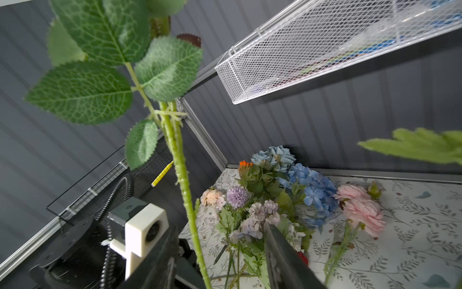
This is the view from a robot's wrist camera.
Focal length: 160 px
Input: My fingers vs the pink flower at <361, 210>: how far apart, left to right? Roughly is fine. Tell me briefly.
Output: Around 30 cm to the right.
